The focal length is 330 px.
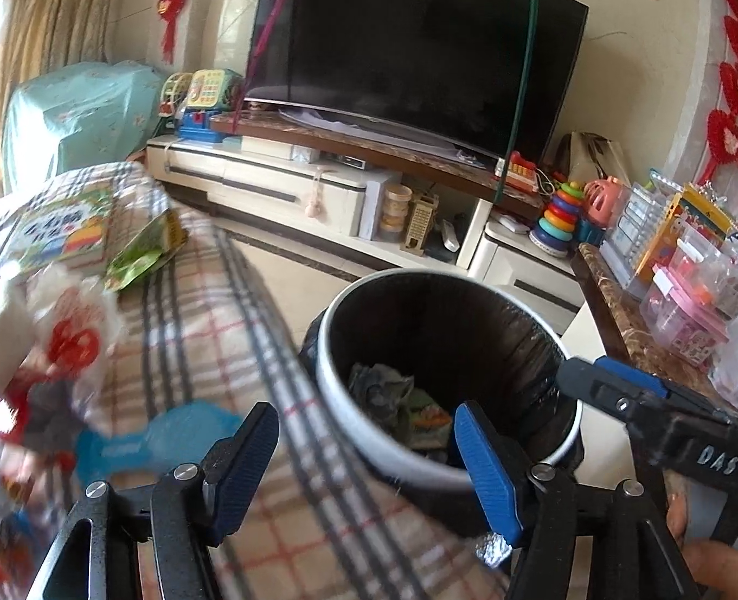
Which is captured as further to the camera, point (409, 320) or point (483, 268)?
point (483, 268)

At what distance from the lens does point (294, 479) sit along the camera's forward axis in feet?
0.507

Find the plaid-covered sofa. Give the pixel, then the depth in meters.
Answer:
(206, 311), 0.229 meters

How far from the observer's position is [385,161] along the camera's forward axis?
3.290 feet

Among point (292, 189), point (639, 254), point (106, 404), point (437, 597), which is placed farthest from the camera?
point (292, 189)

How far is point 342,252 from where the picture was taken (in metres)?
1.227

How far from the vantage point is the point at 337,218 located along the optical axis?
1.137 m

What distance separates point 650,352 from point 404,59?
1.115m

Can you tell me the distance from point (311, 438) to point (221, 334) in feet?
0.330

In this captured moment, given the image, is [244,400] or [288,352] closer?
[244,400]

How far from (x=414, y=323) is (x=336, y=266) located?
90.6 centimetres

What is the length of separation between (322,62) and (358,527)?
137.9cm

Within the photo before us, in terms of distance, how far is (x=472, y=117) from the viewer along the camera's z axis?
0.977 metres

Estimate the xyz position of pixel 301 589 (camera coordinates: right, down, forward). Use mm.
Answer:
(-31, 134, 110)

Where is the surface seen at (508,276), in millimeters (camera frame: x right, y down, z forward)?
(450, -81, 1018)

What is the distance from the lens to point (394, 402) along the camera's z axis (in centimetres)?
31.6

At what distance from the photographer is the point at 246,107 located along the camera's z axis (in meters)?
1.258

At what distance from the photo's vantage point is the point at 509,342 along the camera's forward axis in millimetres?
298
